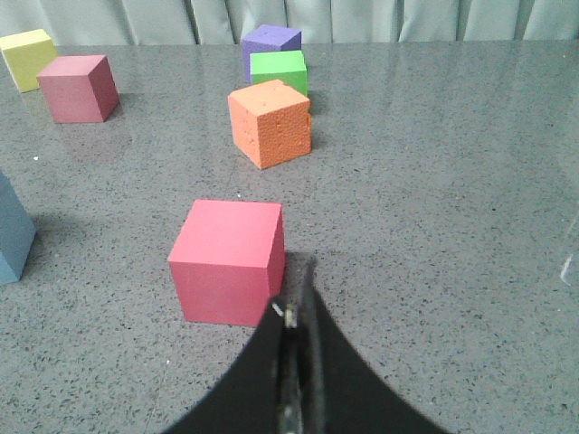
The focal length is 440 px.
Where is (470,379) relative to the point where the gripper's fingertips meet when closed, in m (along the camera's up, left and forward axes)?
(-0.071, -0.106, 0.150)

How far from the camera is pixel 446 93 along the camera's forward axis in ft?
1.844

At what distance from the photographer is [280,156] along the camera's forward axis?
1.475 feet

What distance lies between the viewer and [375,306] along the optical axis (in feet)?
1.016

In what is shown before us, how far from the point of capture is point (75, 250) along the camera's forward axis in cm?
36.8

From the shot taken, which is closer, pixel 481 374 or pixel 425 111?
pixel 481 374

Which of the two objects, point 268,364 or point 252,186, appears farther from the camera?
point 252,186

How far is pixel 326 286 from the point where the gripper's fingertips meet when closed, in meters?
0.213

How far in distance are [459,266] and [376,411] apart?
11.62 inches

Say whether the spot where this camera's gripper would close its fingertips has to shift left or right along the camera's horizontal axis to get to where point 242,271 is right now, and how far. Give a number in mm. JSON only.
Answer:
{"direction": "left", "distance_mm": 30}

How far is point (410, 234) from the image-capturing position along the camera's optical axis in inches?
14.36

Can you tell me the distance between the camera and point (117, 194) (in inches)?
16.71

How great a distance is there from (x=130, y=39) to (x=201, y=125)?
334 millimetres

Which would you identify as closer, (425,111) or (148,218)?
(148,218)

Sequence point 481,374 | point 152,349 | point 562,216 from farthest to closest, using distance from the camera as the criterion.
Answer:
point 562,216 → point 152,349 → point 481,374

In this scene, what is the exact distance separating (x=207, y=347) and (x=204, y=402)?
231 millimetres

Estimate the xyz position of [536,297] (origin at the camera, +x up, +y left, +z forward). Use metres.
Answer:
(-0.063, -0.173, 0.311)

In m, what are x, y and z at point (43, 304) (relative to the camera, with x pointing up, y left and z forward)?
(-0.071, 0.176, 0.325)

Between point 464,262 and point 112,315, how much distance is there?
260 millimetres

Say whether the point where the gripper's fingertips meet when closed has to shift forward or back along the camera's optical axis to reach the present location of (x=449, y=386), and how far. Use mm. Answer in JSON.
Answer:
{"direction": "forward", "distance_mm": 147}

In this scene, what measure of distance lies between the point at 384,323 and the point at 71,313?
0.218m

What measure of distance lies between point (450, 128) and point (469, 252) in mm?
195

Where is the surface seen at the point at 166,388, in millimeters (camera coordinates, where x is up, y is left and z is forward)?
(-110, 72, 270)

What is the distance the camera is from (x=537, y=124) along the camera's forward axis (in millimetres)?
493

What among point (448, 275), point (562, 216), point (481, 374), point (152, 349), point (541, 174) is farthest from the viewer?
point (541, 174)

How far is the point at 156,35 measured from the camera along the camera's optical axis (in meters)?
0.738

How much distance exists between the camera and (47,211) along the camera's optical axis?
41.0cm
